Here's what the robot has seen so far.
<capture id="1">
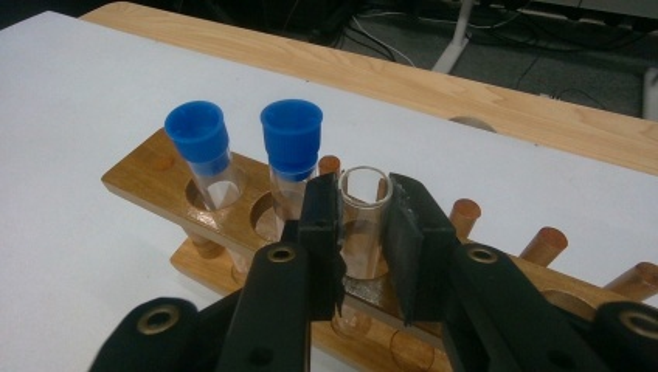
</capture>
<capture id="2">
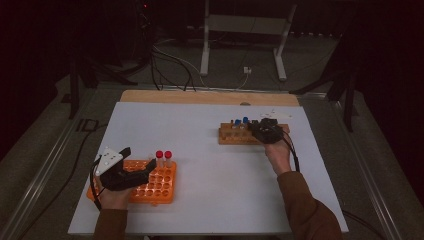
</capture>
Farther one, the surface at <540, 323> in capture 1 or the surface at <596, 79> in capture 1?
The surface at <596, 79> in capture 1

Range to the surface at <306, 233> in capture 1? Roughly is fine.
0.07 meters

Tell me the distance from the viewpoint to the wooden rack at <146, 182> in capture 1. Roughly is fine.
0.13 meters

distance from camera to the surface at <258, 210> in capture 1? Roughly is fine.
0.12 meters

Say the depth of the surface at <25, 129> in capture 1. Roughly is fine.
0.29 meters

